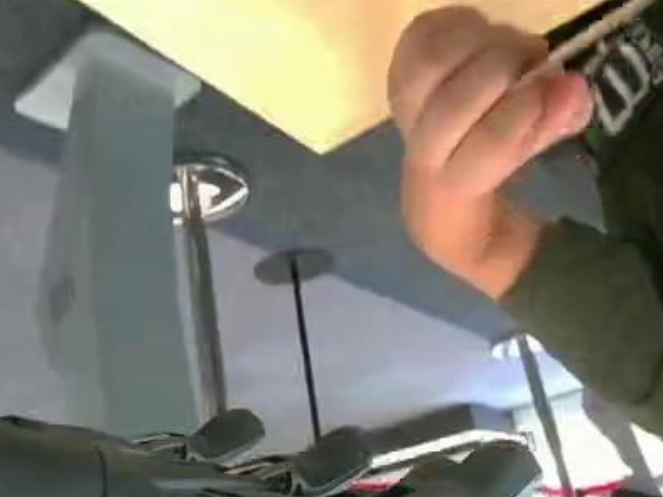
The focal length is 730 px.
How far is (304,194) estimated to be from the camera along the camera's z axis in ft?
7.191

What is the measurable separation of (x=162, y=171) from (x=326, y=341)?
6.380 ft

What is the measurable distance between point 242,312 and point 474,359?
1753 mm

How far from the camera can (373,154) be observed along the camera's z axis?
6.773ft

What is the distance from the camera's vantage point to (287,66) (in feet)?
1.737

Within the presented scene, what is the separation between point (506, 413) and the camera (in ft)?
17.609

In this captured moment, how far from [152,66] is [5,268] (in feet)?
3.384

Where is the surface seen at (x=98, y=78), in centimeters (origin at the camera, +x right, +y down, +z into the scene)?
(-47.2, -34.4, 149.3)

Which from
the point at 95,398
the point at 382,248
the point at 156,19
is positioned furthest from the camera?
the point at 382,248

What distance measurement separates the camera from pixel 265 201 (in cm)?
217.6

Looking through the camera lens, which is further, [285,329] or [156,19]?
[285,329]

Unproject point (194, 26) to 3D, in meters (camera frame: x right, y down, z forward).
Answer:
(-0.089, -0.144, 0.481)

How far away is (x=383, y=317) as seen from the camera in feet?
10.585

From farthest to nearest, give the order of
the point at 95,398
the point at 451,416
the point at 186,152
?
the point at 451,416 > the point at 186,152 > the point at 95,398

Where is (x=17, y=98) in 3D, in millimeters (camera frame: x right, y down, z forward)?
(-668, -319, 1560)

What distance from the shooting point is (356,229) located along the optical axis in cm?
244.4

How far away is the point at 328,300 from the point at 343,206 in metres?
0.745

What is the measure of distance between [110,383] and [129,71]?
687 millimetres

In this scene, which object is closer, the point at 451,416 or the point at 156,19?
the point at 156,19

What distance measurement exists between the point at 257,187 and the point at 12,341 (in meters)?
1.307

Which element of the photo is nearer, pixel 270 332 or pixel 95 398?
pixel 95 398

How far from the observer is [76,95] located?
1.506 metres

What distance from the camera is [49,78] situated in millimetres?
1511
